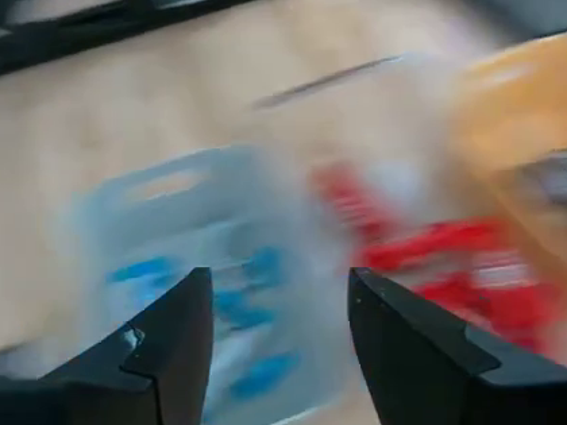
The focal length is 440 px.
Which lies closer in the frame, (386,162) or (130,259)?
(130,259)

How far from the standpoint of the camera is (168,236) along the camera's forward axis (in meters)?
0.363

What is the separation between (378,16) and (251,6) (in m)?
0.166

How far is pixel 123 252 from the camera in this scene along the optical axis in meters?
0.351

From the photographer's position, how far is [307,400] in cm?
28.4

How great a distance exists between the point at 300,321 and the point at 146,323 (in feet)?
0.835

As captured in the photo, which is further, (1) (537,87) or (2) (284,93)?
(2) (284,93)

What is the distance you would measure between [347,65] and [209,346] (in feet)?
1.481

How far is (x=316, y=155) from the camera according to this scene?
0.416 m

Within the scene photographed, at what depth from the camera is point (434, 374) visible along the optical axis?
0.234 ft

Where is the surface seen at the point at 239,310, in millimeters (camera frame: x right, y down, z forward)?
(-31, 69, 305)

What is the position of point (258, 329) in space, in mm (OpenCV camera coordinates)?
(-17, 78, 291)

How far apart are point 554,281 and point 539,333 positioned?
6.5cm

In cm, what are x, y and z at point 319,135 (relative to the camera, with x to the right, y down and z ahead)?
(3.4, -7.5, 43.0)

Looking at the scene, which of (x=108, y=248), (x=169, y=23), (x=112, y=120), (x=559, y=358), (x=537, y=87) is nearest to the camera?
(x=559, y=358)

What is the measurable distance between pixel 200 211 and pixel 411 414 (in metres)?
0.294

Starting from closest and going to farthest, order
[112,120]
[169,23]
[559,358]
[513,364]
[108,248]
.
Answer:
[513,364], [559,358], [108,248], [112,120], [169,23]

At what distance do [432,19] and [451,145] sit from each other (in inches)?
9.59

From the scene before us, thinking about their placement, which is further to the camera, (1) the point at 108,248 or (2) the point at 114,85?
(2) the point at 114,85

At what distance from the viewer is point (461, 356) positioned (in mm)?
66

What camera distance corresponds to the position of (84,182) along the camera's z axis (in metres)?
0.412

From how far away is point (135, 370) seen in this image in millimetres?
58

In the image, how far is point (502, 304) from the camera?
0.285m
